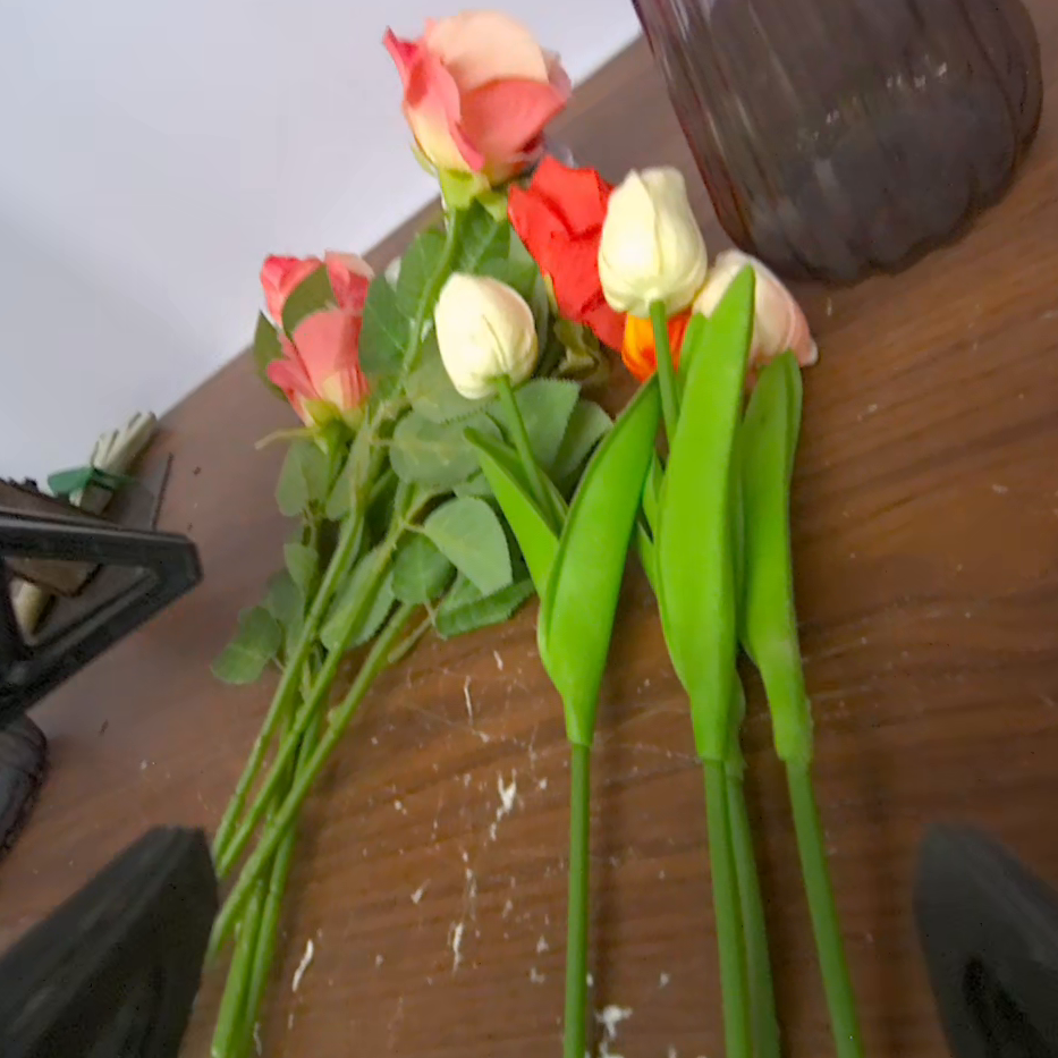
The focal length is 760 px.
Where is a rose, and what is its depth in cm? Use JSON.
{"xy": [483, 81], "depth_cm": 30.9}
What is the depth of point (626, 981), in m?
0.184
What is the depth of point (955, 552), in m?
0.187
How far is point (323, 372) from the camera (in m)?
0.391
